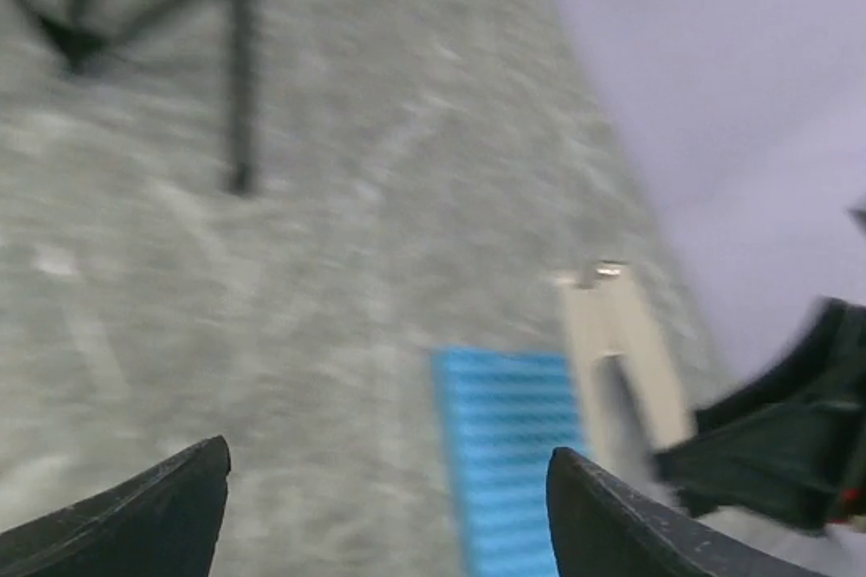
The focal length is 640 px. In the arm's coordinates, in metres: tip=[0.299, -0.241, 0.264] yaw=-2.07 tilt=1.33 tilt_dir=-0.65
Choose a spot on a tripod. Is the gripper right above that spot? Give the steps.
Tripod: at (72, 36)
Going straight down, the gripper lands at: (171, 565)
Offset right in the image ≈ -0.110 m
Offset up in the image ≈ 0.281 m
Image right, in the arm's axes = (cos(yaw), sin(yaw)) = (cos(-2.07), sin(-2.07)) = (-0.479, -0.878)
Image up, in the arm's axes = (-sin(yaw), cos(yaw)) = (0.878, -0.479)
Move = offset right × image right + offset up × image up = -0.110 × (-0.479, -0.878) + 0.281 × (0.878, -0.479) = (0.299, -0.038) m
New position = tip + move = (0.299, -0.241) + (0.299, -0.038) = (0.598, -0.279) m
Length of the move = √(0.299² + (-0.038)²) = 0.301 m
Lined up (within 0.02 m)? 0.301 ≥ 0.02, so no
